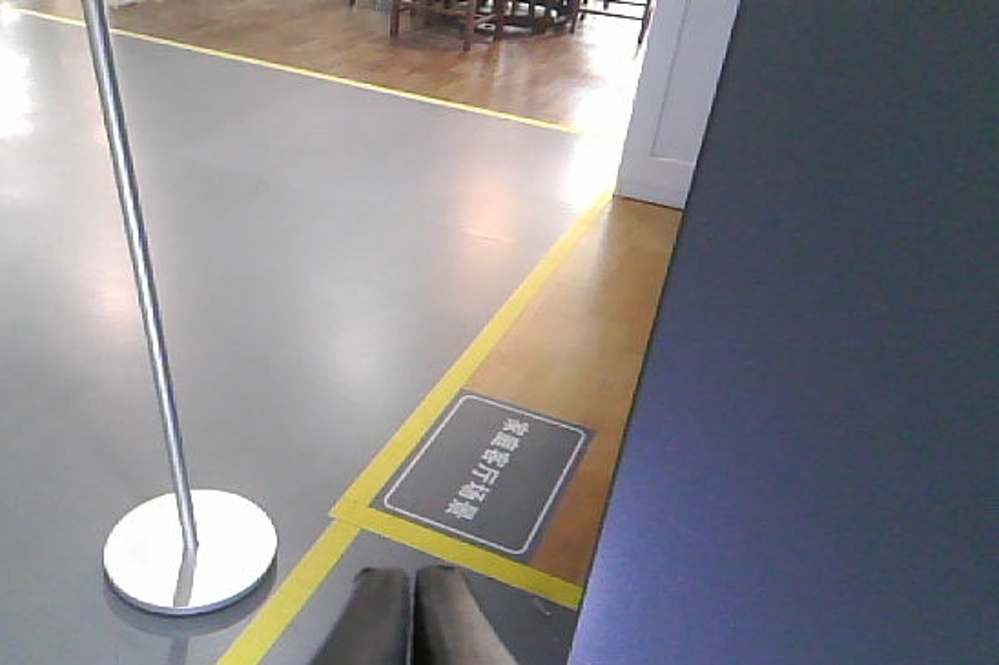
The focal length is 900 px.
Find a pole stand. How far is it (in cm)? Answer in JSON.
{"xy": [157, 574], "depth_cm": 144.3}
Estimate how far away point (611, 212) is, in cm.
292.8
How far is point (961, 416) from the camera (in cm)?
47.0
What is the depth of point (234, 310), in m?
2.247
